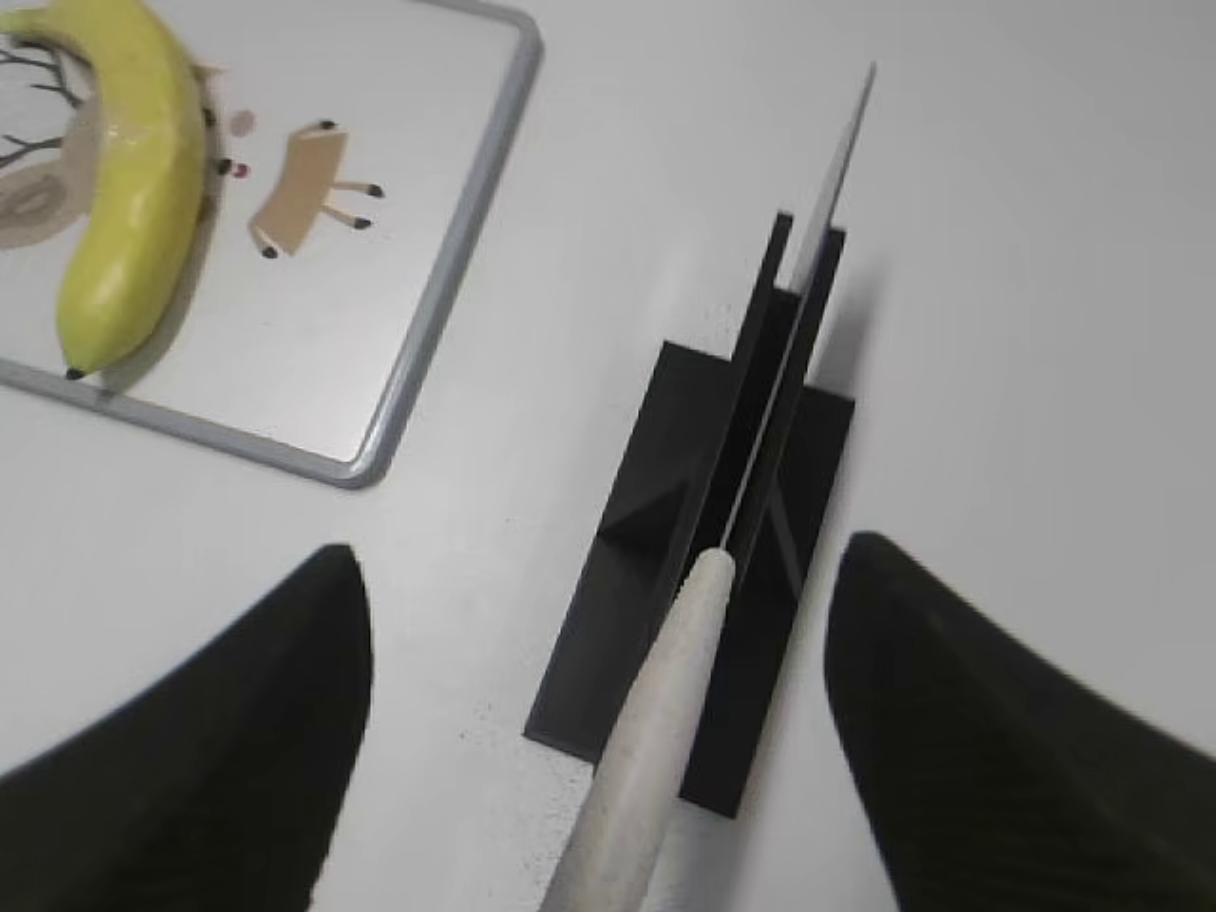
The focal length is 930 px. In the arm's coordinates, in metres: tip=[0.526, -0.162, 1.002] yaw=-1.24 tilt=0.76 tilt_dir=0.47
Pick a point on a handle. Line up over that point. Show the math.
Handle: at (601, 874)
Going straight down, the gripper lands at: (649, 664)
Gap right in the image ≈ -0.010 m
Gap up in the image ≈ -0.040 m
Image right, in the arm's axes = (cos(yaw), sin(yaw)) = (cos(-1.24), sin(-1.24)) = (0.325, -0.946)
Image up, in the arm's axes = (-sin(yaw), cos(yaw)) = (0.946, 0.325)
Move = gap right × image right + gap up × image up = -0.010 × (0.325, -0.946) + (-0.040) × (0.946, 0.325) = (-0.041, -0.004) m
Goal = tip + move = (0.526, -0.162) + (-0.041, -0.004) = (0.485, -0.166) m
Distance to move = √((-0.041)² + (-0.004)²) = 0.041 m
Already lined up (within 0.02 m)? 0.041 ≥ 0.02, so no
